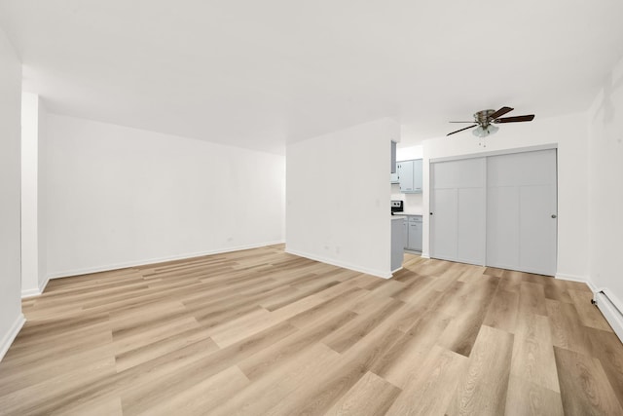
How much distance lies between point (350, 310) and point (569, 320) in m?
2.33

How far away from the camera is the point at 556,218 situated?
389 centimetres

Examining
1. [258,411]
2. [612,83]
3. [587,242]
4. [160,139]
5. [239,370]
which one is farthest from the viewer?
[160,139]

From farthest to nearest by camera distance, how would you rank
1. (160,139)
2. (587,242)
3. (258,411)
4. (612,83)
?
(160,139)
(587,242)
(612,83)
(258,411)

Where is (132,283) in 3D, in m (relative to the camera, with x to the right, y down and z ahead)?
(-2.78, 1.17, 3.56)

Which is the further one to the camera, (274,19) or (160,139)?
(160,139)

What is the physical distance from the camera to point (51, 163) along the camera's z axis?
148 inches

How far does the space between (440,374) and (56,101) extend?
18.6 ft

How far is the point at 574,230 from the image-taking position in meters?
3.72

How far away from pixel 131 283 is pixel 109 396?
8.27 ft

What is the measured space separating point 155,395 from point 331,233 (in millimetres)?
3717

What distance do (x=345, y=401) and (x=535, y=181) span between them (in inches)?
194

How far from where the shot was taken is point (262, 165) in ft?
21.6

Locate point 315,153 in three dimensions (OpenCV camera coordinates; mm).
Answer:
(99, -1236, 5199)

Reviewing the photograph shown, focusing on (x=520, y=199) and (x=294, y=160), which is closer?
(x=520, y=199)

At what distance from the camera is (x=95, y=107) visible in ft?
11.6

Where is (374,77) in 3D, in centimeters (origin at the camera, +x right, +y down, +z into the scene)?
(73, -152, 267)

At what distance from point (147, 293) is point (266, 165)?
14.4 feet

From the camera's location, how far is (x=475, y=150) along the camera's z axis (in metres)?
4.59

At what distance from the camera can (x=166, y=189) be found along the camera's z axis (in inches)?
194

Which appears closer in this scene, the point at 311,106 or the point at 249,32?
the point at 249,32

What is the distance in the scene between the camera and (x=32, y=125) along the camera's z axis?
3084 mm

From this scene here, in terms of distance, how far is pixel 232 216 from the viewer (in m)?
5.96
